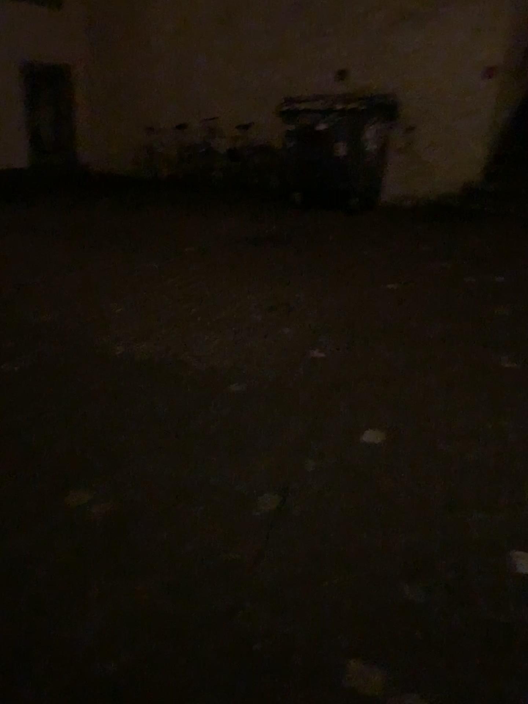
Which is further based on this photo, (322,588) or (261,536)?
(261,536)

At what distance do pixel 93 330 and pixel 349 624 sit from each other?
2630 millimetres

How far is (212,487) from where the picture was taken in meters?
2.18

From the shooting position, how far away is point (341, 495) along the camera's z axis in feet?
7.07

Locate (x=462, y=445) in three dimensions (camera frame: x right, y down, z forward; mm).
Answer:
(862, 438, 2529)

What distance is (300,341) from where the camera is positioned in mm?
3689

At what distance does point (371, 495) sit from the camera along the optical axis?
2.16m

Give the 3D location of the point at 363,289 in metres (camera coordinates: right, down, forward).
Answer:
(0.81, -0.45, 4.72)

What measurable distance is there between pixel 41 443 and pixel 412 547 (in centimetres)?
153

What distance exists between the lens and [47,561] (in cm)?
180

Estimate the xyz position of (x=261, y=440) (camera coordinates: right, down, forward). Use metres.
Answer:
(-0.01, 0.41, 2.51)

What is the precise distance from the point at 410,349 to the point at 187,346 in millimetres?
1376

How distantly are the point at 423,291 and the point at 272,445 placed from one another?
8.72ft

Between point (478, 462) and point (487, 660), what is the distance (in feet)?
3.22

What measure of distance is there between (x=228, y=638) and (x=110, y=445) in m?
1.08

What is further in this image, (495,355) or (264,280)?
(264,280)

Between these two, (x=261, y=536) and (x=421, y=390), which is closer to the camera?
(x=261, y=536)

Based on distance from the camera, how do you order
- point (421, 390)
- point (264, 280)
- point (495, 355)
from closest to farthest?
point (421, 390)
point (495, 355)
point (264, 280)

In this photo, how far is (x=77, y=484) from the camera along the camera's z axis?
7.11 feet

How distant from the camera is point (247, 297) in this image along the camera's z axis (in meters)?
4.51

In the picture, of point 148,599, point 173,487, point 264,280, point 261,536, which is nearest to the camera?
point 148,599

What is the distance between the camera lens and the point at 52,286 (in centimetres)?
457

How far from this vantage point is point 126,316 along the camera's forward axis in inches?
158
